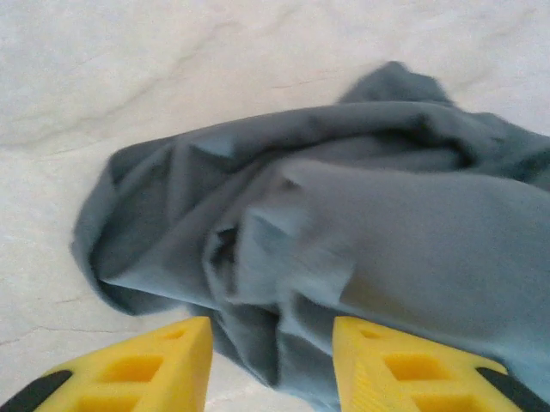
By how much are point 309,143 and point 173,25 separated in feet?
0.454

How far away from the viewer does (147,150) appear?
22.6 cm

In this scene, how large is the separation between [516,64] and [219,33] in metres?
0.315

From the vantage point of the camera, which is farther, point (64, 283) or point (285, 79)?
point (285, 79)

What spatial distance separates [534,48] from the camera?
1.188 feet

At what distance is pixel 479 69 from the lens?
13.27 inches

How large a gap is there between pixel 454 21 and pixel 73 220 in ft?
1.262

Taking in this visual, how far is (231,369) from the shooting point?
0.244 m

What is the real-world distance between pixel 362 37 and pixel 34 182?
0.930 feet

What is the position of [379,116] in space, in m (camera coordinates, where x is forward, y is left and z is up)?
(0.214, -0.070, 0.058)

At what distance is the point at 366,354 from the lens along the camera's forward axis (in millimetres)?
68

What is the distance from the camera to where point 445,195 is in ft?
0.356

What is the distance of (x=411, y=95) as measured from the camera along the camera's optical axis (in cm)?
29.2

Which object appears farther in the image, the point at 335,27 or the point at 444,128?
the point at 335,27

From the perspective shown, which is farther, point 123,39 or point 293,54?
point 293,54

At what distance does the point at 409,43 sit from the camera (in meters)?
0.314

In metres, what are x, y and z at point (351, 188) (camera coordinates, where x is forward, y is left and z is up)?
(0.113, -0.027, 0.006)
